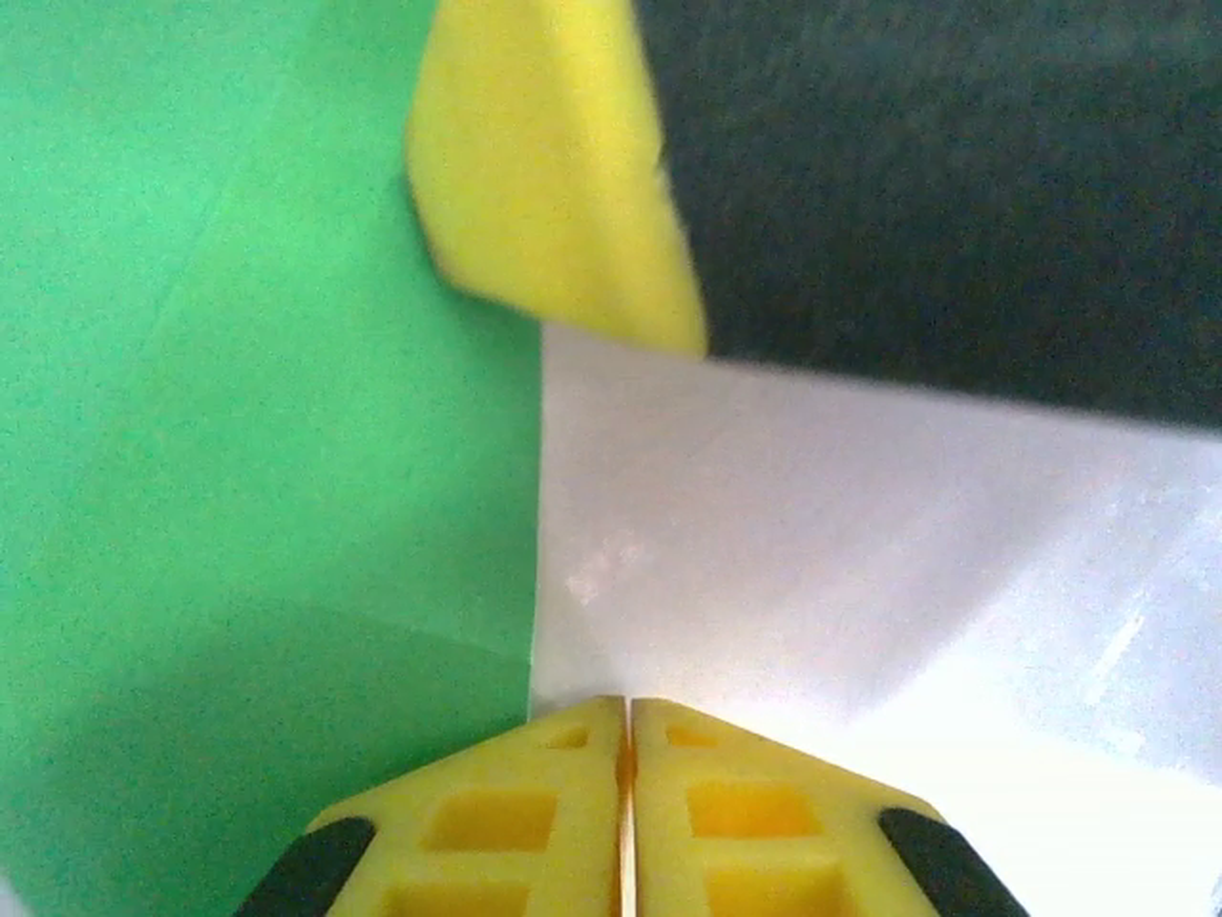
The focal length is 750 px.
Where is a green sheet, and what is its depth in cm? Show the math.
Location: (270, 612)
Edge pixels: (90, 458), (537, 458)
Size in pixels = 537 - 90 = 447 px
Real size ≈ 4.2 cm
Depth = focal length * real size / size in pixels = 750 * 4.2 / 447 = 7.0 cm
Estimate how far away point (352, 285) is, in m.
0.072
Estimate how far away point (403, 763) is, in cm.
8.2
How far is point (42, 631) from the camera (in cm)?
6.4
